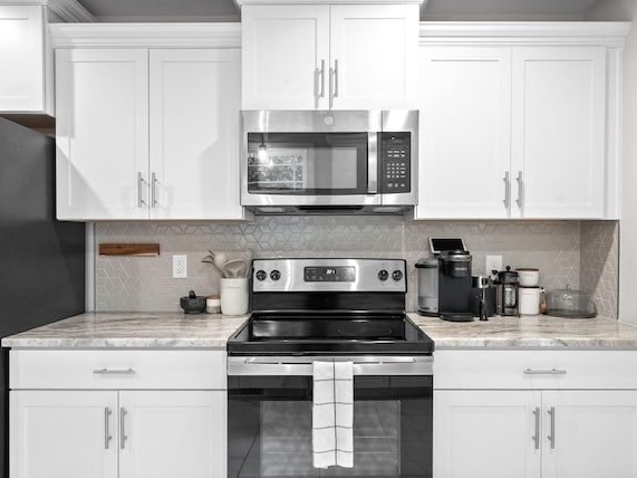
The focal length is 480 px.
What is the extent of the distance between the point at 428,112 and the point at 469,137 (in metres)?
0.22

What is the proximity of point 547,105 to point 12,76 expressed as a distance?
2396 millimetres

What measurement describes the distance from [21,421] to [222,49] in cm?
176

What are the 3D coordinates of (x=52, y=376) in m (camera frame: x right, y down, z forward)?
(-1.03, 0.53, 1.89)

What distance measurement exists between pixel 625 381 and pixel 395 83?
1.55m

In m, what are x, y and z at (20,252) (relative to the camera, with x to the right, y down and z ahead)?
(-1.22, 0.06, 1.99)

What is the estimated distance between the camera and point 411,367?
1.84m

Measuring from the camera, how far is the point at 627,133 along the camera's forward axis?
2.17 metres

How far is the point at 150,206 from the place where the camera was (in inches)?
88.1

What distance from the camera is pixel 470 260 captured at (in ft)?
7.43

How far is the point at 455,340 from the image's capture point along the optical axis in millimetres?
1866

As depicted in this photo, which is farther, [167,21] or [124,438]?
[167,21]

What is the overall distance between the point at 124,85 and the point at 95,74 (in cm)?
14

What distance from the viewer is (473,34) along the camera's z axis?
2.19m

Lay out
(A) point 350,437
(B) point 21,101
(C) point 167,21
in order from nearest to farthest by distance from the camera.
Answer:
(A) point 350,437
(B) point 21,101
(C) point 167,21

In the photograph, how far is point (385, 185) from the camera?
2.14 metres

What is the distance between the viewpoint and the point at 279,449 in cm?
187

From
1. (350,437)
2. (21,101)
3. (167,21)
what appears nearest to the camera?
(350,437)

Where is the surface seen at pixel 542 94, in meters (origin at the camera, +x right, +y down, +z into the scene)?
(1.04, -0.67, 2.21)

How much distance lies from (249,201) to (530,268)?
1523mm

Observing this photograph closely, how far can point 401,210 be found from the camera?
95.9 inches

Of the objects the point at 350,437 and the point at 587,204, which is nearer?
the point at 350,437

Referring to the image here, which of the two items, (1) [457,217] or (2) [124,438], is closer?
(2) [124,438]
